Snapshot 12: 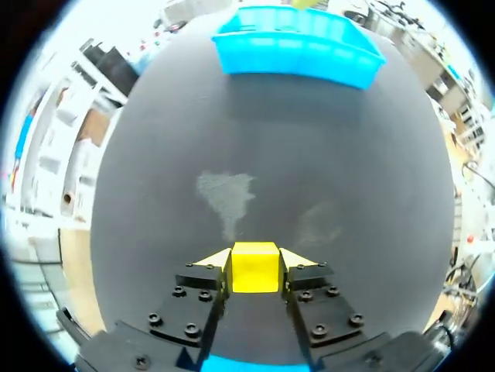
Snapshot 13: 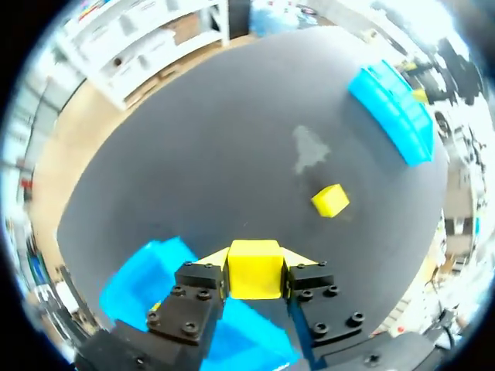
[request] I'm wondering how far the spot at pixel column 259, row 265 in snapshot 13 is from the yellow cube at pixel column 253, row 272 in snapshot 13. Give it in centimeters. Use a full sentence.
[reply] A string stretched from the yellow cube at pixel column 253, row 272 in snapshot 13 to the spot at pixel column 259, row 265 in snapshot 13 would measure 0.6 centimetres.
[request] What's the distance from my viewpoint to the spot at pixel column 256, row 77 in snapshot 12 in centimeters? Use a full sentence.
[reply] The picture puts the spot at pixel column 256, row 77 in snapshot 12 at a depth of 19.2 centimetres.
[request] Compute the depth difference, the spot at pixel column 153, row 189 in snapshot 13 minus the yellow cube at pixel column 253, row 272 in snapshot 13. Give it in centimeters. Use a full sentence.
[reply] From the viewpoint, the spot at pixel column 153, row 189 in snapshot 13 is farther than the yellow cube at pixel column 253, row 272 in snapshot 13 by approximately 10.5 centimetres.
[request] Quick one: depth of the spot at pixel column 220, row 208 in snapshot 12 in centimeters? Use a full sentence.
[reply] Relative to the camera, the spot at pixel column 220, row 208 in snapshot 12 sits at a depth of 16.1 centimetres.
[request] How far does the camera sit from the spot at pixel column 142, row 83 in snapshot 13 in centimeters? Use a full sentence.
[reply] From the lens, the spot at pixel column 142, row 83 in snapshot 13 is about 89.0 centimetres away.
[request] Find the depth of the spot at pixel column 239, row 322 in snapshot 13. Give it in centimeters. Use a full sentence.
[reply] The distance from the camera to the spot at pixel column 239, row 322 in snapshot 13 is 12.1 centimetres.
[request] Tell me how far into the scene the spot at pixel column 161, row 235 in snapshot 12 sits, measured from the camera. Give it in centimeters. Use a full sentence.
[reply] In camera coordinates, the spot at pixel column 161, row 235 in snapshot 12 has a depth of 16.1 centimetres.
